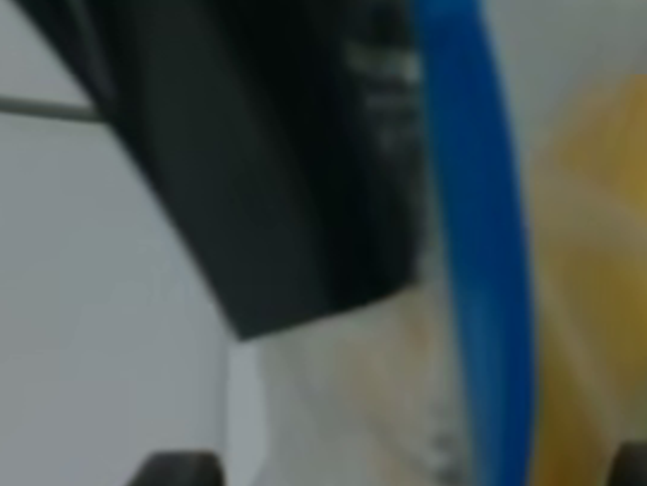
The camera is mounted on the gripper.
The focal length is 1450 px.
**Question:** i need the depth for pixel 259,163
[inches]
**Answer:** I'd estimate 4.3 inches.

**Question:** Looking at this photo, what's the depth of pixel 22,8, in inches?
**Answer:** Depth: 4.8 inches.

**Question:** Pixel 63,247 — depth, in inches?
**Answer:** It's about 20.6 inches away.

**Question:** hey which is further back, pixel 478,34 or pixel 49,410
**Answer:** Pixel 49,410, I'd say.

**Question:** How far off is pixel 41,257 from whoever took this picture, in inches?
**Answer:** Around 20.4 inches.

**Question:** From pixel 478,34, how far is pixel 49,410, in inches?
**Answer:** Straight line: 16.8 inches.

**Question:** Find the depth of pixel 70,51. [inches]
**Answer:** 4.7 inches.

